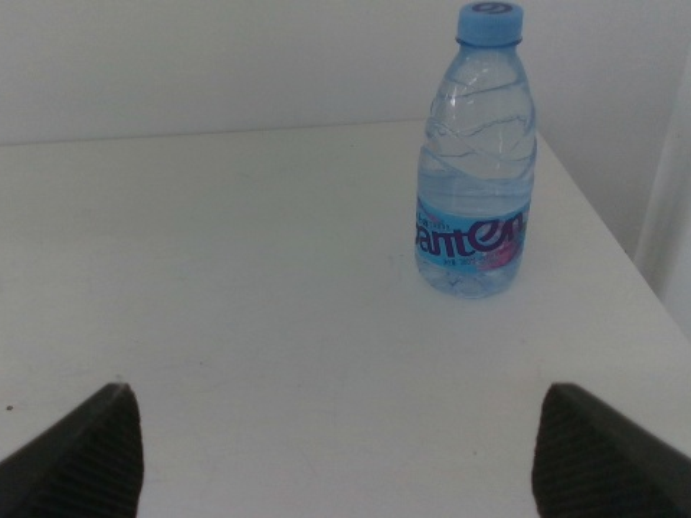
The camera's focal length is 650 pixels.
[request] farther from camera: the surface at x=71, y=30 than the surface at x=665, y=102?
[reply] No
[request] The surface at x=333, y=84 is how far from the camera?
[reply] The surface at x=333, y=84 appears at a camera distance of 24.3 inches.
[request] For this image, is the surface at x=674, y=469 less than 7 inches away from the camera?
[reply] Yes
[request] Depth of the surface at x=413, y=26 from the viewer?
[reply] The distance from the camera to the surface at x=413, y=26 is 23.4 inches.
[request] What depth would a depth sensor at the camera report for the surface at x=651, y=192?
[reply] The camera sees the surface at x=651, y=192 at a depth of 28.3 inches.
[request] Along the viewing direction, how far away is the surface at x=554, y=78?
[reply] The camera is separated from the surface at x=554, y=78 by 25.0 inches.
